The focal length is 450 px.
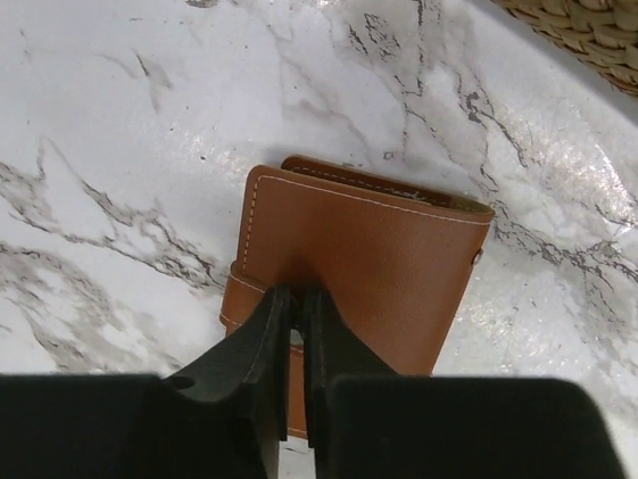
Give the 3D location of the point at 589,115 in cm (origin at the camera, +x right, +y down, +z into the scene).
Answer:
(8.5, -3.9, 13.8)

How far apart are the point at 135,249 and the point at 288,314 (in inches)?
3.10

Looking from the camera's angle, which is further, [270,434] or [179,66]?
[179,66]

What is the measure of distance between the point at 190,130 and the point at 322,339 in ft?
0.297

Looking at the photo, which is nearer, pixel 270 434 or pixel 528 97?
pixel 270 434

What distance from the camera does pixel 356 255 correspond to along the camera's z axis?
0.144 metres

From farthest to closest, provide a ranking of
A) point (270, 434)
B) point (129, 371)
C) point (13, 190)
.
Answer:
point (129, 371) → point (13, 190) → point (270, 434)

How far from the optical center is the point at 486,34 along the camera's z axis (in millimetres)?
132

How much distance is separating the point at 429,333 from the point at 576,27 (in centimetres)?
9.9

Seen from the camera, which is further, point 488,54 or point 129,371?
point 129,371

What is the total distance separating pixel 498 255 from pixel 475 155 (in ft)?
0.125

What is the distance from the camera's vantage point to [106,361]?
0.194 meters

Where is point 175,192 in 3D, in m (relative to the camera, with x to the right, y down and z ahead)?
(-0.051, -0.017, 0.159)

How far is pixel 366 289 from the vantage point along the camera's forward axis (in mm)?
149

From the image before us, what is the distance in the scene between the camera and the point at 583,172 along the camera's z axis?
14.5cm

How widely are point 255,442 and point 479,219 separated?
9.9cm

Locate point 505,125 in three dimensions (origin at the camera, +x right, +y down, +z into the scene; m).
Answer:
(0.059, -0.036, 0.141)

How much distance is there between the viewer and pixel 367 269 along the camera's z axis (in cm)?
14.6

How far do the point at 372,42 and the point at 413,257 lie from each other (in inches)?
2.65

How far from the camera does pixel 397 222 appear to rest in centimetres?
13.8

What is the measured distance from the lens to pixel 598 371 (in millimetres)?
175

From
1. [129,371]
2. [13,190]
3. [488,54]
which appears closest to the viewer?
[488,54]

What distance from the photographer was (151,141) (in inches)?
6.02
